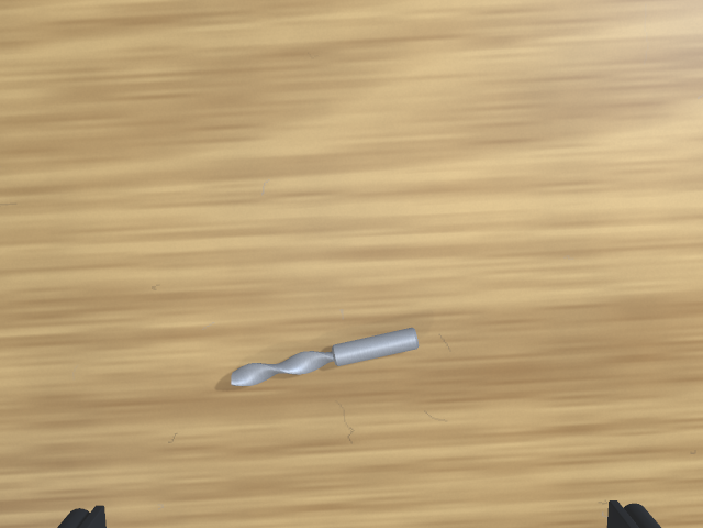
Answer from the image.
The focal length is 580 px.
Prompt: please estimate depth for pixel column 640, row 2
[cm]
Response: approx. 22.4 cm

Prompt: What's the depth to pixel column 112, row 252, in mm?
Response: approx. 236 mm

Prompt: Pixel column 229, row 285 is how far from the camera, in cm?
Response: approx. 23.8 cm

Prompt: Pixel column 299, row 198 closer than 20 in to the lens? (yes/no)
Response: yes

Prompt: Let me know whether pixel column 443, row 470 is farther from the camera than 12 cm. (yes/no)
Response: yes

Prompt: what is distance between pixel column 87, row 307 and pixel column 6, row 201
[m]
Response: approx. 0.053 m

